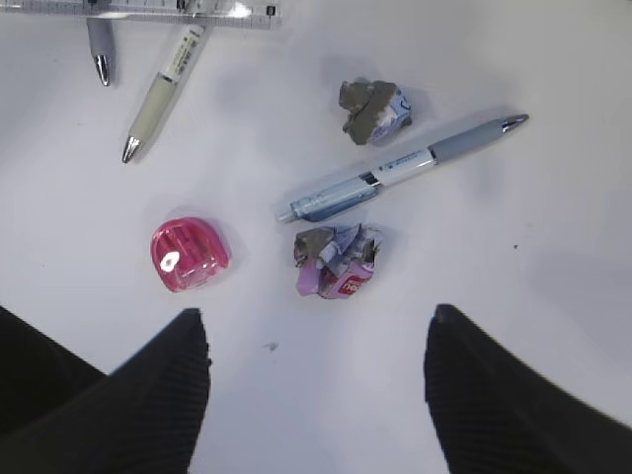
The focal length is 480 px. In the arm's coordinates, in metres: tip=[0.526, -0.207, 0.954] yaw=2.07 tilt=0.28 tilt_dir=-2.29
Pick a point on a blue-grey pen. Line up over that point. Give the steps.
Blue-grey pen: at (343, 197)
Spot straight below the gripper: (334, 218)
Gap right in the picture ≈ 0.004 m
Gap up in the picture ≈ 0.012 m
Picture right, in the arm's axes = (cos(yaw), sin(yaw)) = (cos(2.07), sin(2.07)) = (-0.479, 0.878)
Picture up, in the arm's axes = (-sin(yaw), cos(yaw)) = (-0.878, -0.479)
Move = gap right * picture right + gap up * picture up = 0.004 * (-0.479, 0.878) + 0.012 * (-0.878, -0.479) = (-0.012, -0.002) m
Goal = tip + move = (0.526, -0.207) + (-0.012, -0.002) = (0.514, -0.209) m
Length of the move = sqrt((-0.012)^2 + (-0.002)^2) = 0.012 m
Lined up before the move (within 0.02 m)? 0.012 < 0.02, so yes
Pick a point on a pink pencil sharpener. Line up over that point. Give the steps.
Pink pencil sharpener: at (190, 254)
Spot straight below the gripper: (334, 218)
Gap right in the picture ≈ -0.081 m
Gap up in the picture ≈ -0.019 m
Picture right, in the arm's axes = (cos(yaw), sin(yaw)) = (cos(2.07), sin(2.07)) = (-0.479, 0.878)
Picture up, in the arm's axes = (-sin(yaw), cos(yaw)) = (-0.878, -0.479)
Move = gap right * picture right + gap up * picture up = -0.081 * (-0.479, 0.878) + (-0.019) * (-0.878, -0.479) = (0.055, -0.062) m
Goal = tip + move = (0.526, -0.207) + (0.055, -0.062) = (0.581, -0.269) m
Length of the move = sqrt(0.055^2 + (-0.062)^2) = 0.083 m
Lined up before the move (within 0.02 m)? 0.083 >= 0.02, so no
